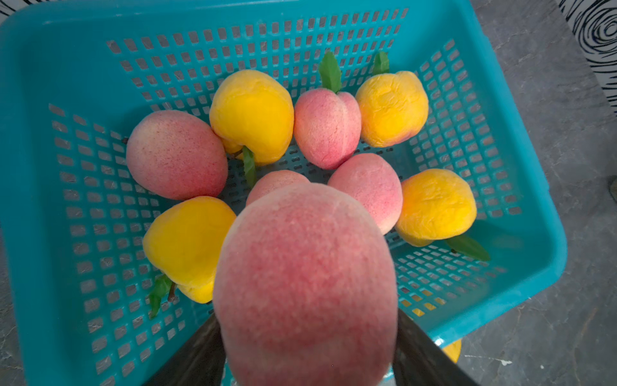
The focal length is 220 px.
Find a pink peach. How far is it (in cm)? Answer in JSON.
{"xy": [306, 283], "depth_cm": 6.8}
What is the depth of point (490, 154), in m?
0.20
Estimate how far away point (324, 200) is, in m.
0.08
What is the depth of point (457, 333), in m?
0.14
